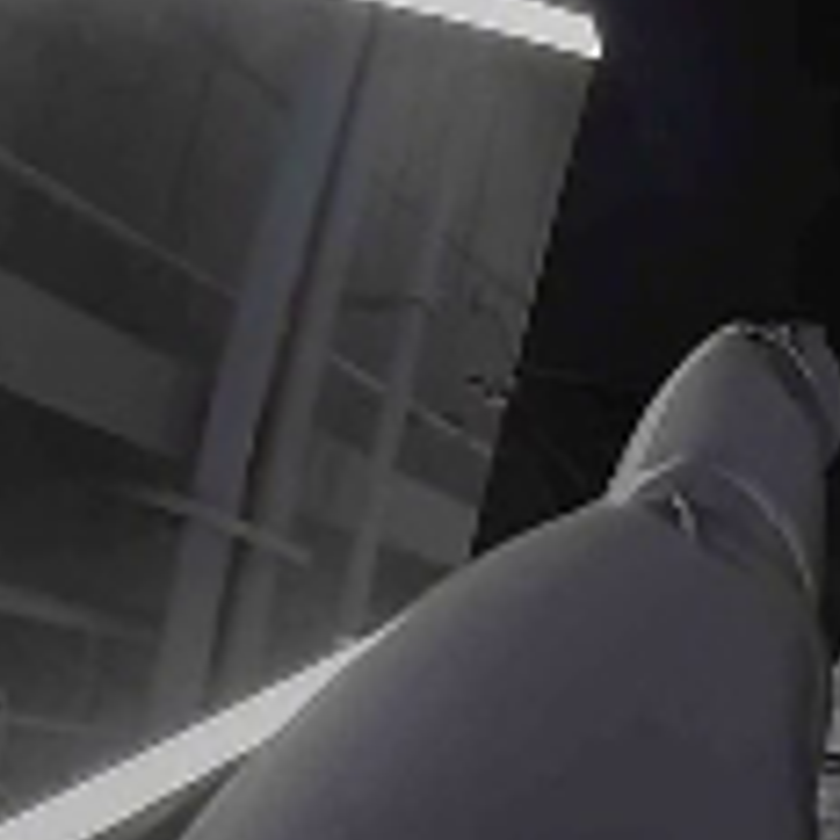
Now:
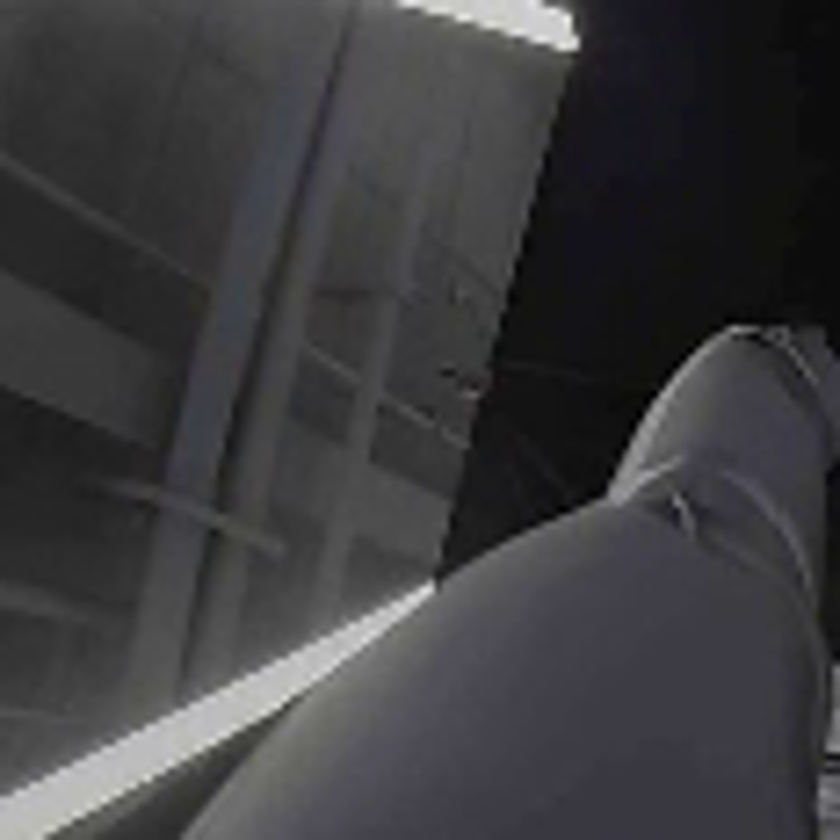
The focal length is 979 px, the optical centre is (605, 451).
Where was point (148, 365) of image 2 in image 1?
[174, 375]
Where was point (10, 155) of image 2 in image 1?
[34, 168]
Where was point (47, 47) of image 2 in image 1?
[69, 59]
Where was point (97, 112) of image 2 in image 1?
[121, 123]
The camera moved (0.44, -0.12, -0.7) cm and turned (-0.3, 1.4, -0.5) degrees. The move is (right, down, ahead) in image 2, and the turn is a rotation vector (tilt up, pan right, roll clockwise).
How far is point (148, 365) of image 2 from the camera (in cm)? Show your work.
In image 1: (174, 375)
Lens distortion: too large to triangulate
Estimated depth ~ 241.4 cm
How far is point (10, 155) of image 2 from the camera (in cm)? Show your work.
In image 1: (34, 168)
Lens distortion: too large to triangulate
Estimated depth ~ 201.4 cm
